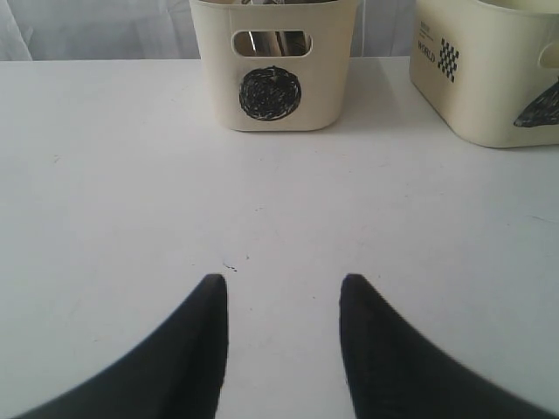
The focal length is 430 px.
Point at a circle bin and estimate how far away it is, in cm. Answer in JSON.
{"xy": [260, 93], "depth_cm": 46.1}
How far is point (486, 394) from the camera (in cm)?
6.6
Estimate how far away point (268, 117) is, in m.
0.481
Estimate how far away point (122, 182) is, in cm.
42.9
